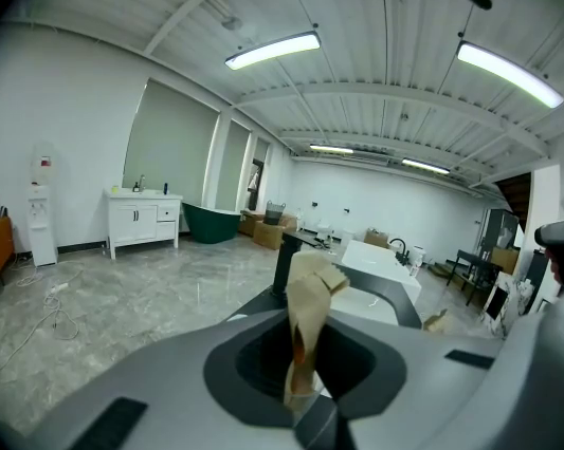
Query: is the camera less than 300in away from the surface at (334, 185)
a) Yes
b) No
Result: a) Yes
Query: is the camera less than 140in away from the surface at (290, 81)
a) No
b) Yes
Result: b) Yes
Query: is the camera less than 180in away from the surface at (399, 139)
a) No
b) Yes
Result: b) Yes
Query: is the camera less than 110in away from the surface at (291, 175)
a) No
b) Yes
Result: a) No
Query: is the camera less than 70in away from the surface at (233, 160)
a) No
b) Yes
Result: a) No
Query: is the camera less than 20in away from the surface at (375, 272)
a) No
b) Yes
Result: a) No
